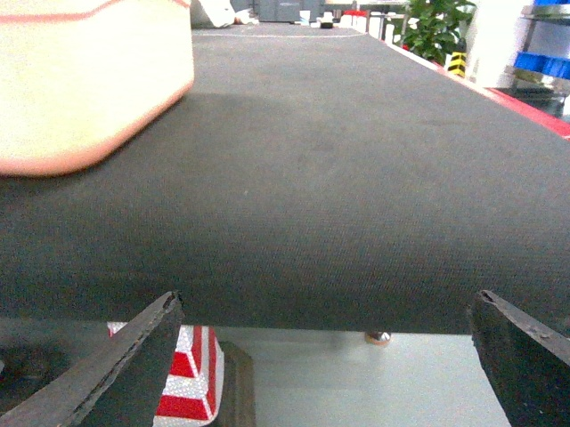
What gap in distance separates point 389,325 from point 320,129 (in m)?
0.211

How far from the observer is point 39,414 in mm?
61

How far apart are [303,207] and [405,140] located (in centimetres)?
15.6

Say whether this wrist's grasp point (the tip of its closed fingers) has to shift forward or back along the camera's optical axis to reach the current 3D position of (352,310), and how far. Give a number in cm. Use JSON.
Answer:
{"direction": "forward", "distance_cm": 10.3}

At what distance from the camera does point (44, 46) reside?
0.196m

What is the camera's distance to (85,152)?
0.241m

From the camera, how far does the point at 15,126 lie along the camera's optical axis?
0.211 m

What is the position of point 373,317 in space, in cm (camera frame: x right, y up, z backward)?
(4.8, -5.5, -20.6)

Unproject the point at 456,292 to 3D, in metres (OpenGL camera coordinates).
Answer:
(0.093, -0.040, -0.199)

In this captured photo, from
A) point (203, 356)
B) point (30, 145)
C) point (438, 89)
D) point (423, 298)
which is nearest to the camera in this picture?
point (423, 298)

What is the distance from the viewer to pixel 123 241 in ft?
0.683

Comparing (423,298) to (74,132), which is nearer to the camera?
(423,298)

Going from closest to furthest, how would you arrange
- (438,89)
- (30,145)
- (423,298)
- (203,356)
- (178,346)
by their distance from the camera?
1. (423,298)
2. (30,145)
3. (438,89)
4. (178,346)
5. (203,356)

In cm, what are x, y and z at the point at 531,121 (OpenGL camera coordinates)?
(26.0, 10.9, -38.2)

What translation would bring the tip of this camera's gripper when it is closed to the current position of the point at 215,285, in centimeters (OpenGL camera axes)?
(-5.2, -1.3, -10.1)

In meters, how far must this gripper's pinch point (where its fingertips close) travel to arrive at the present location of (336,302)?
0.105

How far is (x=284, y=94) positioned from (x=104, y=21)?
0.287 meters

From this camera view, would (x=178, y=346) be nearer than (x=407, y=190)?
No

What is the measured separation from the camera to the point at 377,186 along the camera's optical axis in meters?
0.245

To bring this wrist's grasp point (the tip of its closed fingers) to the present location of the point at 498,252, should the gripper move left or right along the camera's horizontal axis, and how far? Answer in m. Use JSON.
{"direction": "right", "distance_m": 0.110}

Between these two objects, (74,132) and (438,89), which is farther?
(438,89)

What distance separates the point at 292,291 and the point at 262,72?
21.34 inches

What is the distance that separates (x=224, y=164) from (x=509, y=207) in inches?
7.88

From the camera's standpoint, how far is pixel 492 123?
1.230ft

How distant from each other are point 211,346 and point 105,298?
0.701 metres

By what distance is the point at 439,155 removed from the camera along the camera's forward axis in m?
0.295

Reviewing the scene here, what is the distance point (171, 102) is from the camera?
0.375m
